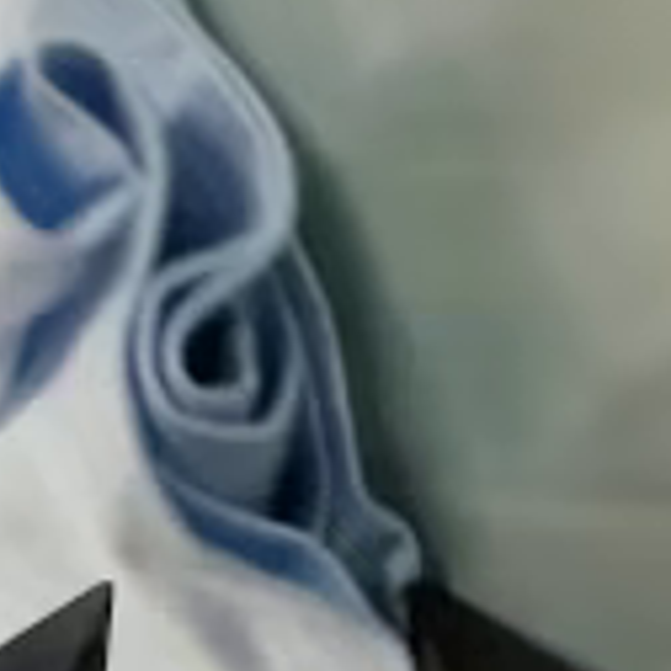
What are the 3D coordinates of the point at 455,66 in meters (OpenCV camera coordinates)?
(0.013, -0.030, 0.140)

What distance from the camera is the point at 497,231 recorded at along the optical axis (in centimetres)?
14.5

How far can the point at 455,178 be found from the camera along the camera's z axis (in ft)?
0.481

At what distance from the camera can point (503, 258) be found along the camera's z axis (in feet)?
0.479

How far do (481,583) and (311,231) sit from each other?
0.054 m

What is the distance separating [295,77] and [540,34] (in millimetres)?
39

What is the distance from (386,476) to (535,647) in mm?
32

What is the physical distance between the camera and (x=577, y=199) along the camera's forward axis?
13.5 centimetres

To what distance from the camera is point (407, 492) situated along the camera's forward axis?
0.575 feet

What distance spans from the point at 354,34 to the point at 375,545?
75mm

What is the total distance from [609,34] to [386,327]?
0.054 m

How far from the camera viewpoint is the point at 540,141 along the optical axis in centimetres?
13.5

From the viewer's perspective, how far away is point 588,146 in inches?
5.17

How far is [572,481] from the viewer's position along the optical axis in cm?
15.1

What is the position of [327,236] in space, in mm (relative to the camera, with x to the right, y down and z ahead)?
(-1, -13, 167)

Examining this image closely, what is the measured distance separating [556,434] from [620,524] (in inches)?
0.51

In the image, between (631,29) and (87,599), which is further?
(87,599)

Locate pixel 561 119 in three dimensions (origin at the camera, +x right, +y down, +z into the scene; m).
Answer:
(0.024, -0.023, 0.132)

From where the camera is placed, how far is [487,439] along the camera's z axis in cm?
15.9

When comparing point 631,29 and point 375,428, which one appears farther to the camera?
point 375,428
